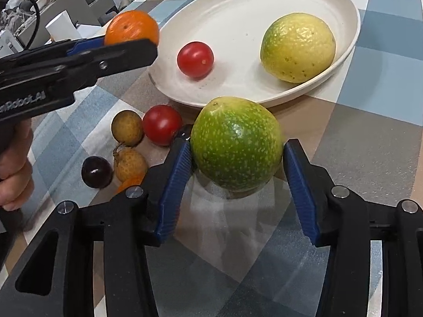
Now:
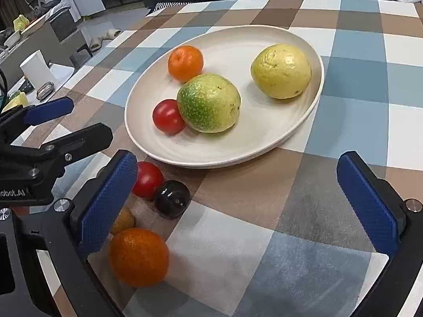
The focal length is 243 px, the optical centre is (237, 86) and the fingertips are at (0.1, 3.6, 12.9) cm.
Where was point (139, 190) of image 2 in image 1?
[156, 136]
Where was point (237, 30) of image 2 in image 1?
out of view
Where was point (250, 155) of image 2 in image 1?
[276, 100]
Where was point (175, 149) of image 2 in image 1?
[198, 94]
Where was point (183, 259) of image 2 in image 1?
[195, 213]
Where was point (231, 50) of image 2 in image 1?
out of view
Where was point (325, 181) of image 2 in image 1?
[359, 135]
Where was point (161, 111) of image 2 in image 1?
[186, 53]
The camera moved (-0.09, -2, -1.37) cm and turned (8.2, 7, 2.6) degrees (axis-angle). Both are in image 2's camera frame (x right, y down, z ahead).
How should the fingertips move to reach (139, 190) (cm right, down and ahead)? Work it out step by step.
Match in image 1: (156, 136)
Lens distortion: too large to triangulate
Estimated depth ≈ 17.4 cm
Right of the camera ≈ -8.0 cm
Down from the camera ≈ 8.5 cm
Offset = (right, down, depth) - fingertips = (-8.0, 8.5, 17.4) - (0.1, 3.6, 12.9) = (-8.1, 4.9, 4.5) cm
Between the fingers? no
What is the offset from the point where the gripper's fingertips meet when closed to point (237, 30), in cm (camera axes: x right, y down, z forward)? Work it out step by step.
Match in image 1: out of view, so can't triangulate
Estimated depth ≈ 32.7 cm
Right of the camera ≈ 0.0 cm
Down from the camera ≈ -7.8 cm
Offset = (right, down, depth) - fingertips = (0.0, -7.8, 32.7) - (0.1, 3.6, 12.9) = (-0.1, -11.4, 19.8) cm
Between the fingers? no
